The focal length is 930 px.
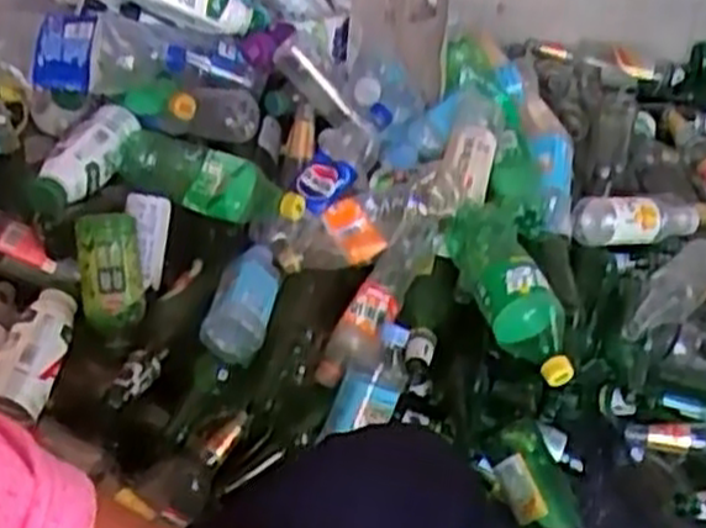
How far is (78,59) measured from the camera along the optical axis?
1121 millimetres

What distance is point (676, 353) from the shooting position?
3.768 ft

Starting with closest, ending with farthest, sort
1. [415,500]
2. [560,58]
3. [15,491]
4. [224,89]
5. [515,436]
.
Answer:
[15,491] → [415,500] → [515,436] → [224,89] → [560,58]

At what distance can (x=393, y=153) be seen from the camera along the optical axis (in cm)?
118.8

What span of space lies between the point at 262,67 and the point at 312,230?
9.74 inches

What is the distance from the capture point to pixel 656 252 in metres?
1.274

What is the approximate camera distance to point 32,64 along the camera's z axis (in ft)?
3.593

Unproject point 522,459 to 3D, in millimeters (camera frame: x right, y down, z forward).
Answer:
(185, 213, 1002)

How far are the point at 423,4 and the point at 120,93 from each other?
0.465m

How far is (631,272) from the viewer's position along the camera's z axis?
129.8 centimetres

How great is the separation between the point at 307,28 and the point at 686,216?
585 millimetres

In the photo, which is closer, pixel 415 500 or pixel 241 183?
pixel 415 500

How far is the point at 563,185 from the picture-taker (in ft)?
3.932

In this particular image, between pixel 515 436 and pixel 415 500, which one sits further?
pixel 515 436

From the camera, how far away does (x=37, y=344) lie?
950mm

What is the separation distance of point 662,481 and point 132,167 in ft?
2.434

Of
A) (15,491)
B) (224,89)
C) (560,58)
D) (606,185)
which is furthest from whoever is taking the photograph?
(560,58)

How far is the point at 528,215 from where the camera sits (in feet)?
3.718

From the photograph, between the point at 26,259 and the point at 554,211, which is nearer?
the point at 26,259

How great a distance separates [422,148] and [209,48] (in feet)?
0.972

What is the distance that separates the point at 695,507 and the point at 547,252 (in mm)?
361

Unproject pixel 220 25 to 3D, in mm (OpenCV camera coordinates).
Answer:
(-166, -299, 1192)

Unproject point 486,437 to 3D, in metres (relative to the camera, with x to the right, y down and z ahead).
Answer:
(0.153, 0.198, 1.054)
